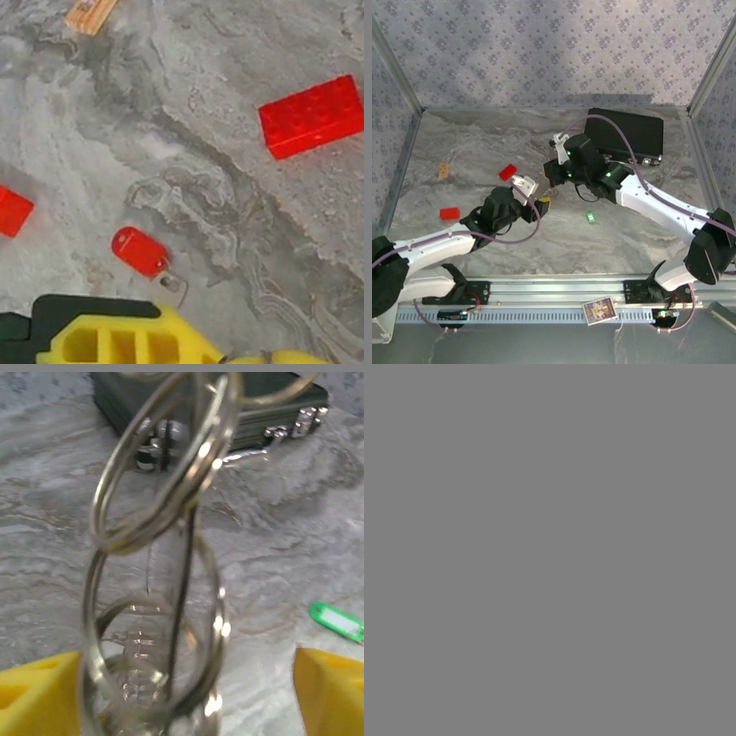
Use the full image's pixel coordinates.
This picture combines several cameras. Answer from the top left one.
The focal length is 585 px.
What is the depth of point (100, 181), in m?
0.422
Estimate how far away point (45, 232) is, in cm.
42.0
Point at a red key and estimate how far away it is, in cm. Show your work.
Pixel: (137, 248)
Endpoints: (129, 267), (151, 236)
Size in pixels = sqrt((151 - 129)**2 + (267 - 236)**2) = 38 px
Real size ~ 2.4 cm
Depth = focal length * real size / size in pixels = 585 * 2.4 / 38 = 36.9 cm
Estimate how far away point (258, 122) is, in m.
0.395
